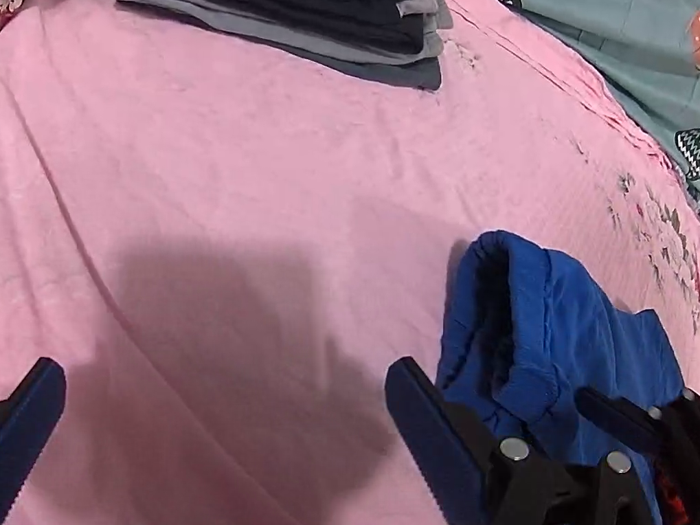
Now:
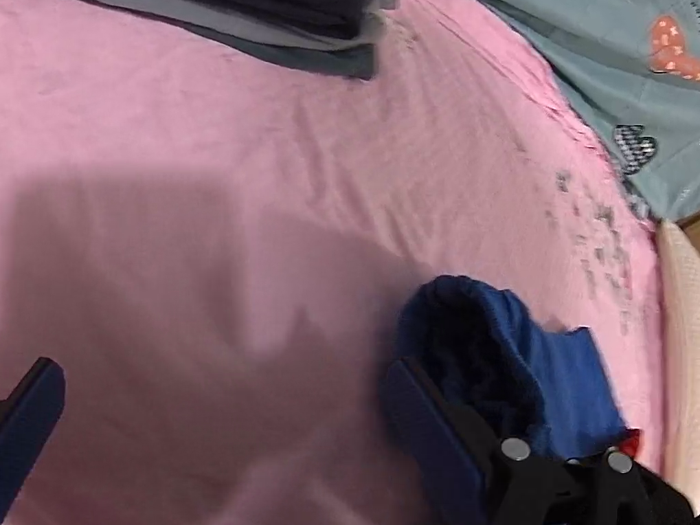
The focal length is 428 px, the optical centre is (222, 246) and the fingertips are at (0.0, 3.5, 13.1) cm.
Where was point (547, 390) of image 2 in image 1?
[613, 357]
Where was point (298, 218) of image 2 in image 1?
[381, 190]
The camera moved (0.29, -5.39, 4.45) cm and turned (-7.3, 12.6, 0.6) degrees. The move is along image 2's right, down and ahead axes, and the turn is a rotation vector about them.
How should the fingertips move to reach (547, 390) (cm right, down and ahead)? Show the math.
In image 1: (613, 357)
Lens distortion: too large to triangulate
Depth by eye ≈ 19.5 cm
Right of the camera ≈ 20.0 cm
Down from the camera ≈ 8.8 cm
From the fingertips = (right, down, depth) - fingertips = (20.0, 8.8, 19.5) - (0.0, 3.5, 13.1) = (20.0, 5.3, 6.4) cm
Between the fingers? no
